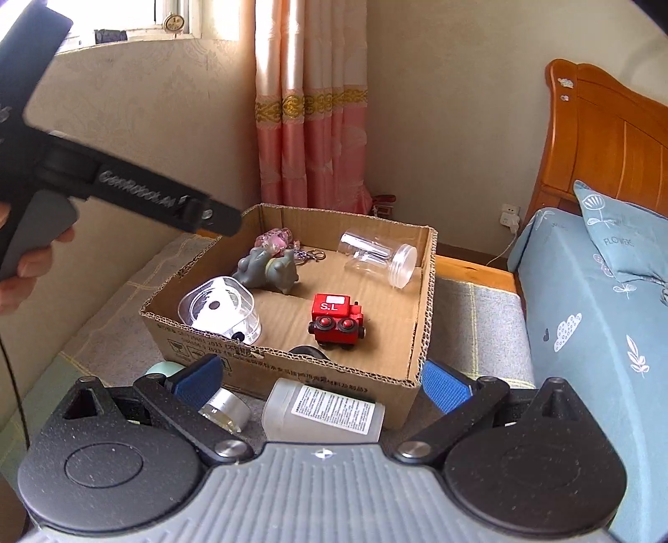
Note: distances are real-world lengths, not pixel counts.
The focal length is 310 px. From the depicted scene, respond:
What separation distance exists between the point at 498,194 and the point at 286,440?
1346 millimetres

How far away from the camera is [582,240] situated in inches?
29.45

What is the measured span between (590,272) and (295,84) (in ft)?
2.90

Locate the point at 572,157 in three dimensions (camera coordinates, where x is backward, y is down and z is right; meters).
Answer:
(-0.797, -0.477, 0.921)

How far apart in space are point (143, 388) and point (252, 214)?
376 millimetres

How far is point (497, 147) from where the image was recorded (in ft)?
3.43

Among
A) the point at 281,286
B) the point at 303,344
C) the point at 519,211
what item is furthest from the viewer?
the point at 519,211

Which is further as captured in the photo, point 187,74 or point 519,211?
point 519,211

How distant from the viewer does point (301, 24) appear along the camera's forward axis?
0.47 meters

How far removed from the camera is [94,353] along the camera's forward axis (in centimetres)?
30.4

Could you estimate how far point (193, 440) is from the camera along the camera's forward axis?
0.06 m

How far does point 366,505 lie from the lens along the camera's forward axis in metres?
0.04

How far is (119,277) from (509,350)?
55.3 centimetres

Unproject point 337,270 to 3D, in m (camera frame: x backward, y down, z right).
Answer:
(-0.409, -0.021, 0.019)

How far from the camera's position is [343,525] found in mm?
38

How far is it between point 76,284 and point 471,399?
461mm

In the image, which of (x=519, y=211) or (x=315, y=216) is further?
(x=519, y=211)

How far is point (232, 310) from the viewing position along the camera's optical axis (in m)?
0.29

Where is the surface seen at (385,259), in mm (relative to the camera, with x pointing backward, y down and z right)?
(-368, -32, 75)

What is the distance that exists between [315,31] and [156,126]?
41.4 centimetres

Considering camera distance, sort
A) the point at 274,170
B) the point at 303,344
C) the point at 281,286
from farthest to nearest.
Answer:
the point at 274,170 → the point at 281,286 → the point at 303,344

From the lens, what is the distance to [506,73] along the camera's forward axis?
2.759 feet
